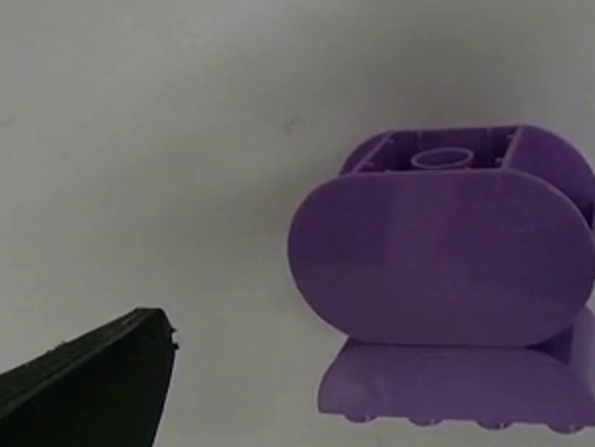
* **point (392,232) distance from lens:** 14.5 cm
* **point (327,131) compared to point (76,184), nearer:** Point (327,131)
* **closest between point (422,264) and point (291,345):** Point (422,264)
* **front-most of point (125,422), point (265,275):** Point (125,422)
